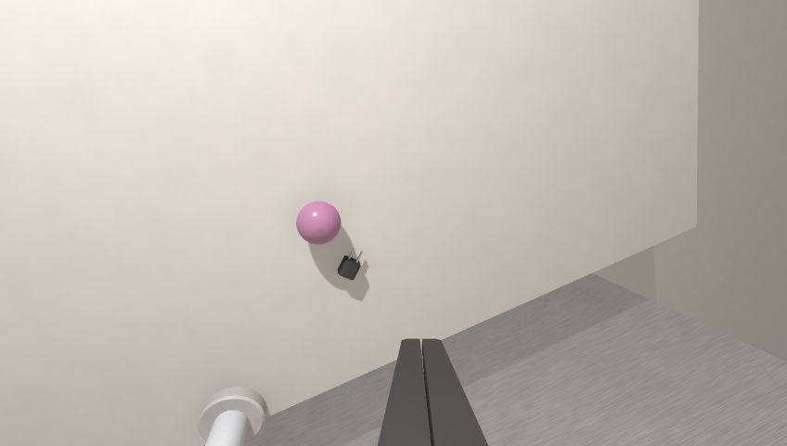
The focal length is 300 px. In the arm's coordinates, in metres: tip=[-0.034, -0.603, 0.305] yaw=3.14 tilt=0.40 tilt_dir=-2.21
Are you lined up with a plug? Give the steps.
Plug: pixel (349, 266)
Going straight down, the gripper lands at: (348, 204)
Offset right in the image ~ -0.005 m
Offset up in the image ~ -0.082 m
Image right, in the arm's axes = (cos(yaw), sin(yaw)) = (cos(3.14), sin(3.14)) = (-1.000, 0.002)
Image up, in the arm's axes = (-sin(yaw), cos(yaw)) = (-0.002, -1.000)
Move = offset right * image right + offset up * image up = -0.005 * (-1.000, 0.002) + (-0.082) * (-0.002, -1.000) = (0.005, 0.082) m
New position = tip + move = (-0.034, -0.603) + (0.005, 0.082) = (-0.029, -0.521) m
Distance to move = sqrt(0.005**2 + 0.082**2) = 0.082 m
Lined up (within 0.02 m)? 0.082 >= 0.02, so no
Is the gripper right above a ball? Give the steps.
Ball: pixel (318, 222)
Going straight down, the gripper lands at: (348, 204)
Offset right in the image ~ -0.041 m
Offset up in the image ~ -0.010 m
Image right, in the arm's axes = (cos(yaw), sin(yaw)) = (cos(3.14), sin(3.14)) = (-1.000, 0.002)
Image up, in the arm's axes = (-sin(yaw), cos(yaw)) = (-0.002, -1.000)
Move = offset right * image right + offset up * image up = -0.041 * (-1.000, 0.002) + (-0.010) * (-0.002, -1.000) = (0.041, 0.010) m
New position = tip + move = (-0.034, -0.603) + (0.041, 0.010) = (0.007, -0.593) m
Distance to move = sqrt(0.041**2 + 0.010**2) = 0.042 m
Lined up (within 0.02 m)? 0.042 >= 0.02, so no
